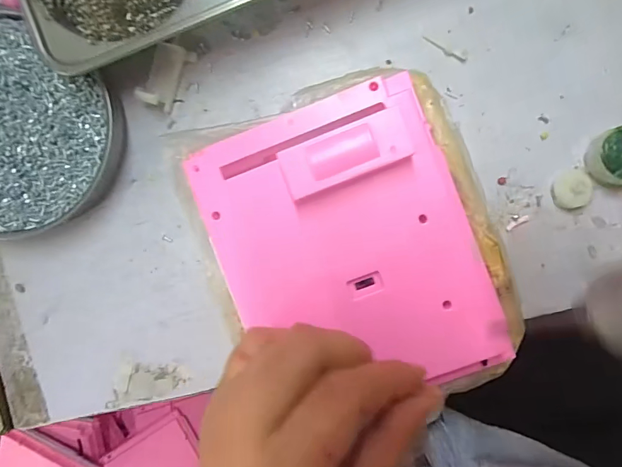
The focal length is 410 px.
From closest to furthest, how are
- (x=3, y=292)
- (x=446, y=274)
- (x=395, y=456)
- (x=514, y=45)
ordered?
1. (x=395, y=456)
2. (x=446, y=274)
3. (x=514, y=45)
4. (x=3, y=292)

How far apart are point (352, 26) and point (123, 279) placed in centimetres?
22.1

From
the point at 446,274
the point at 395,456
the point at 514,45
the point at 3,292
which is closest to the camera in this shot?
the point at 395,456

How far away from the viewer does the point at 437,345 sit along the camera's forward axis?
20.3cm

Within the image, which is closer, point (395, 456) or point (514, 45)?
point (395, 456)

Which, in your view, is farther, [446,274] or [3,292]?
[3,292]

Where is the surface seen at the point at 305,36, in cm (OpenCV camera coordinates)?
(-0.4, -12.4, 26.2)

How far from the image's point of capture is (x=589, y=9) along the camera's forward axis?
251mm

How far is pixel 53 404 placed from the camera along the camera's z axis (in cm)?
28.5

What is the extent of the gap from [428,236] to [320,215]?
55 millimetres

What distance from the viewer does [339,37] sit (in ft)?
0.856

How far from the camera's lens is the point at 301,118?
0.688ft

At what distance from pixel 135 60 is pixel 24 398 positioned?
0.790 feet

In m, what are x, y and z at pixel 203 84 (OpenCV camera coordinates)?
(-0.070, -0.097, 0.269)

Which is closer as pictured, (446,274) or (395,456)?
(395,456)

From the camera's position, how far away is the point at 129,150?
0.894 feet

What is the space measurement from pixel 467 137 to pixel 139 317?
0.241m

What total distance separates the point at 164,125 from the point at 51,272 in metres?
0.124

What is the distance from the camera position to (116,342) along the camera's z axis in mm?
277

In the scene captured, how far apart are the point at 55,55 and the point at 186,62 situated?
0.072 m

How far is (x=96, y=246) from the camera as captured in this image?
27.2 centimetres

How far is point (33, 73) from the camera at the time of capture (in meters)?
0.255

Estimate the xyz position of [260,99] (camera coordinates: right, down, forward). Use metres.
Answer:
(-0.033, -0.086, 0.265)
